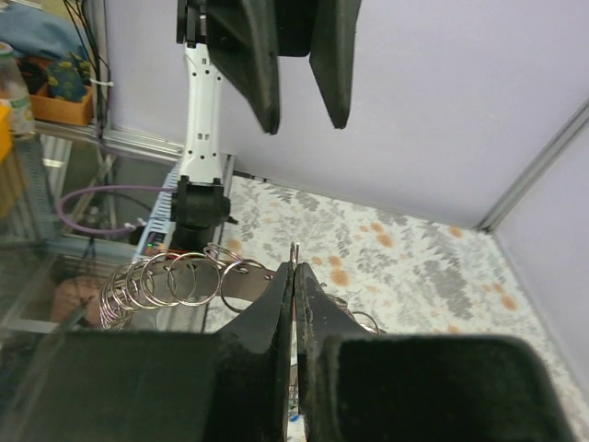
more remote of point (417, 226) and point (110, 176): point (417, 226)
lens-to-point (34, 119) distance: 74.3 centimetres
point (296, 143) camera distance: 84.9 centimetres
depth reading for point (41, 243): 55.3 centimetres
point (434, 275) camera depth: 77.8 centimetres
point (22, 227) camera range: 56.2 centimetres
